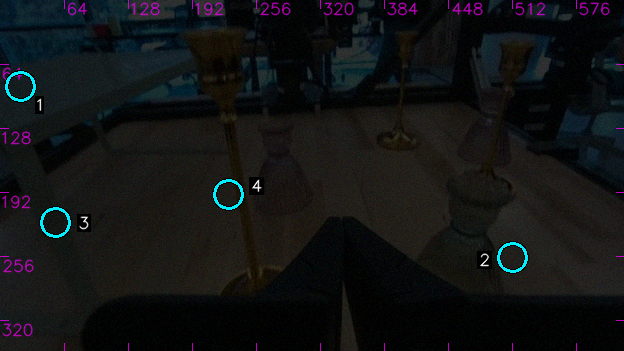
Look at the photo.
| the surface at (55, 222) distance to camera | 195 mm |
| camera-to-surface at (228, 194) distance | 395 mm |
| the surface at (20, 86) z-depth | 276 mm |
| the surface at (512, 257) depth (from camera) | 277 mm |
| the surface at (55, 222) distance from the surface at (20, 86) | 167 mm |
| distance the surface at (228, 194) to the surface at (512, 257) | 310 mm |
